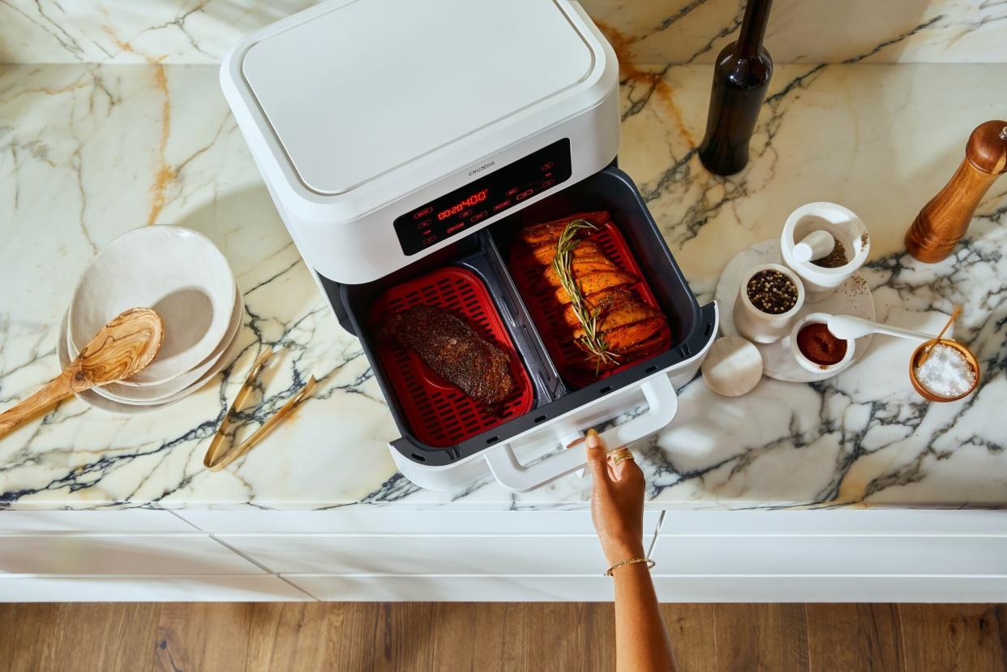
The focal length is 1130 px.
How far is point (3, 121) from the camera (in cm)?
143.1
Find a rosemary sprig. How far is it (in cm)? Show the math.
Pixel: (577, 296)
Endpoints: (565, 228), (599, 371)
Size in pixels = √((599 - 565)² + (371 - 228)²) = 147 px
Physical size ≈ 15.4 cm
Distance from the camera = focal length × physical size / size in pixels = 1130 × 15.4 / 147 = 118.4 cm
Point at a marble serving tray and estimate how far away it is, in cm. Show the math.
Pixel: (779, 349)
Endpoints: (717, 282), (870, 342)
Size in pixels = √((870 - 717)² + (342 - 282)²) = 164 px
Physical size ≈ 18.5 cm
Distance from the camera = focal length × physical size / size in pixels = 1130 × 18.5 / 164 = 127.5 cm
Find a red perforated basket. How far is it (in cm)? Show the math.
Pixel: (431, 389)
Endpoints: (431, 274), (463, 439)
Size in pixels = √((463 - 431)² + (439 - 274)²) = 168 px
Physical size ≈ 18.2 cm
Distance from the camera = focal length × physical size / size in pixels = 1130 × 18.2 / 168 = 122.4 cm
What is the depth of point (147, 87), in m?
1.438
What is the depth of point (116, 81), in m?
1.443
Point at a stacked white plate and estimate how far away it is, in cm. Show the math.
Pixel: (177, 303)
Endpoints: (115, 411), (194, 232)
Size in pixels = √((194 - 115)² + (411 - 232)²) = 196 px
Physical size ≈ 22.5 cm
Distance from the camera = focal length × physical size / size in pixels = 1130 × 22.5 / 196 = 129.7 cm
